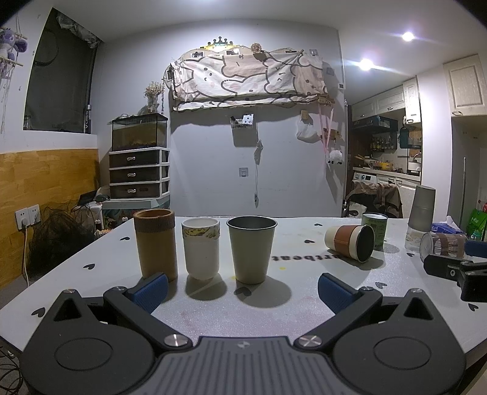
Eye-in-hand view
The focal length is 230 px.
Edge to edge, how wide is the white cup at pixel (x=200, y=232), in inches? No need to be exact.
around 2 in
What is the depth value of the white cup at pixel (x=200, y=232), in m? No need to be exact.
around 0.35 m
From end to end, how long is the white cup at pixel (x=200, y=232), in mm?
around 110 mm
